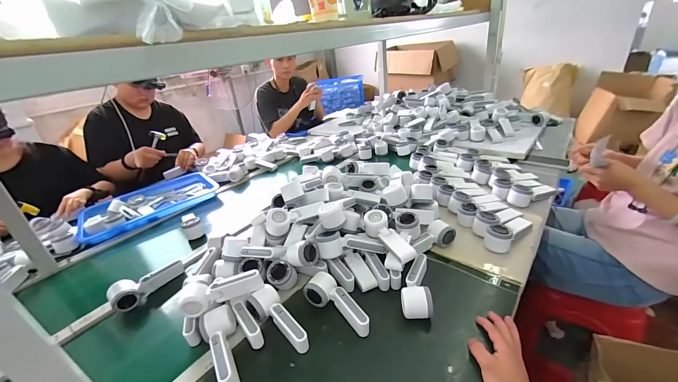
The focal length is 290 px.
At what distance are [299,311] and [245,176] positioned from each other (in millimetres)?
859

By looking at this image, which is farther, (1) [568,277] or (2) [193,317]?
(1) [568,277]

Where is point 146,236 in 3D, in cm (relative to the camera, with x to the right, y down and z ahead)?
(-72.3, 17.1, 107.6)

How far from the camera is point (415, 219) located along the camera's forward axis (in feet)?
2.33

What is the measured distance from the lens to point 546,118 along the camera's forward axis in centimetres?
131.3

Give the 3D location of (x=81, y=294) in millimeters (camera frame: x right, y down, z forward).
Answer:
(-851, 342, 947)

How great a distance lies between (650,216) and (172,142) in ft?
6.80

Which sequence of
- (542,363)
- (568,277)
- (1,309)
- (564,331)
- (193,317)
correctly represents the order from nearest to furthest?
(1,309) → (193,317) → (568,277) → (542,363) → (564,331)

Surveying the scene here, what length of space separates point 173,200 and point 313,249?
2.654 feet

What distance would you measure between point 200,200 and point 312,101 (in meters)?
0.99

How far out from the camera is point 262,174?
55.17 inches

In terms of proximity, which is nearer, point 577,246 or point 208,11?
point 208,11

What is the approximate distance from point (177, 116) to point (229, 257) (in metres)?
1.38

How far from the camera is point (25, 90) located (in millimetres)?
327

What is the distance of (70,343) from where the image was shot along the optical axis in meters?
0.64

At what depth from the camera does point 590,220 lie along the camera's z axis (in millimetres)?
904

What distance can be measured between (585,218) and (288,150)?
125.6 cm

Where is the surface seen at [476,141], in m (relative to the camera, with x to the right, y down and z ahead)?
(0.603, -0.216, 1.259)

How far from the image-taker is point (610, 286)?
79.9cm

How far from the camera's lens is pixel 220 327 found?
1.826 feet

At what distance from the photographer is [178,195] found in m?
1.23

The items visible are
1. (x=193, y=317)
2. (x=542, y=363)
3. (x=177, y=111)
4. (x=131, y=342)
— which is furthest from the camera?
(x=177, y=111)

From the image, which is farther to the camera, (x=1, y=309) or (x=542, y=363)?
(x=542, y=363)
